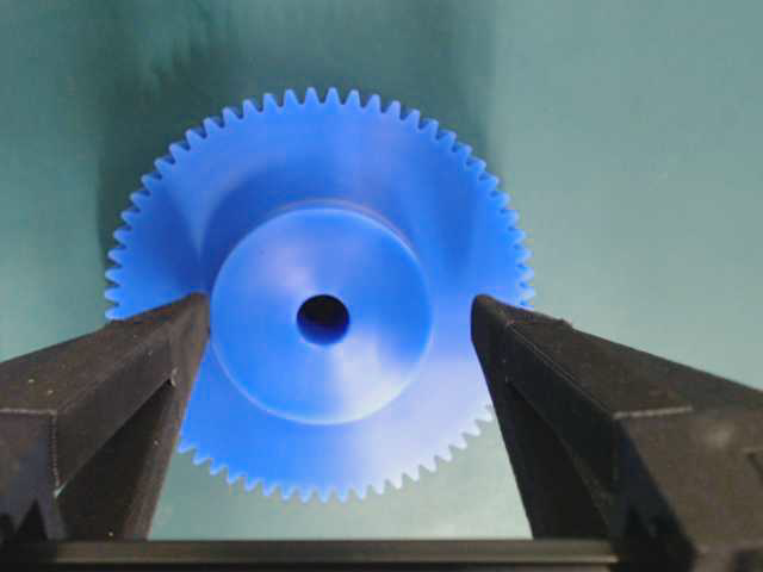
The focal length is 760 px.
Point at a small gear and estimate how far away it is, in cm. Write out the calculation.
Location: (323, 315)
Endpoints: (225, 109), (421, 465)
Span in the image = √((421 - 225)² + (465 - 109)²) = 406 px
Real span ≈ 9.8 cm
Depth = focal length · real span / span in the image = 760 · 9.8 / 406 = 18.3 cm
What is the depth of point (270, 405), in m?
0.176
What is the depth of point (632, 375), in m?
0.110
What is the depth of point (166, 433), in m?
0.138
